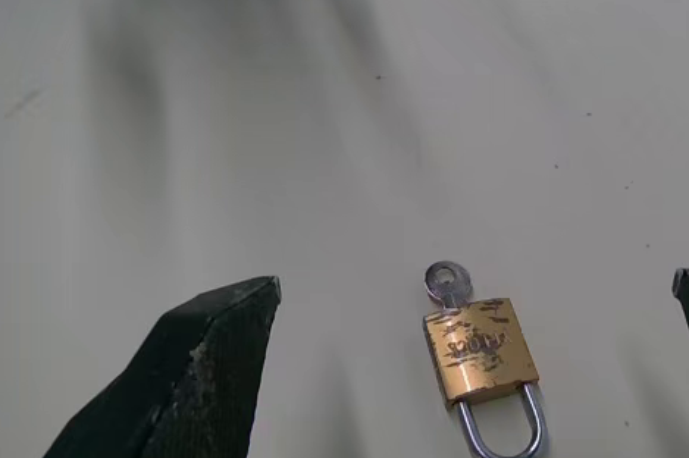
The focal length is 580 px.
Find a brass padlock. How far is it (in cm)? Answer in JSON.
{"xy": [478, 345], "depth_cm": 15.3}
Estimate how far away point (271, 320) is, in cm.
10.0
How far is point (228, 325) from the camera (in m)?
0.078
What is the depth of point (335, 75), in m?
0.210
